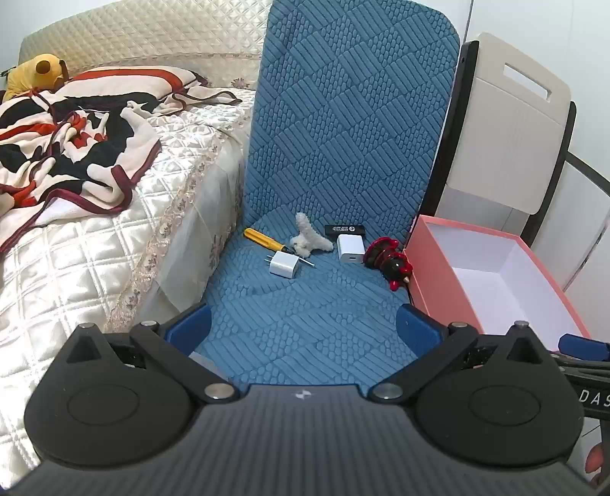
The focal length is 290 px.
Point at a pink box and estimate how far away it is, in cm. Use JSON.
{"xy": [477, 276], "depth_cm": 62.1}
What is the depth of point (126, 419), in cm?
4.3
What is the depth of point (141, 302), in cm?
28.0
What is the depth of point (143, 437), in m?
0.04
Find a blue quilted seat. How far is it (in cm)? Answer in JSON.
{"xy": [354, 79], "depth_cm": 47.2}
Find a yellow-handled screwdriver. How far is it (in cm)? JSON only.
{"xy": [270, 243], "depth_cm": 59.2}
